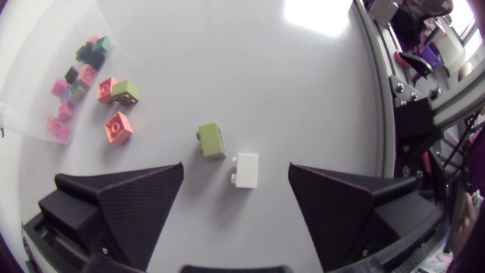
Operator: Based on the image, is the lime-green studded brick at <209, 136> more than 1 cm across?
Robot: Yes
Operator: in this photo, which way does the pink brick at <118, 129> have to slide to end up at the lime-green studded brick at <209, 136>: right or left?
Robot: Right
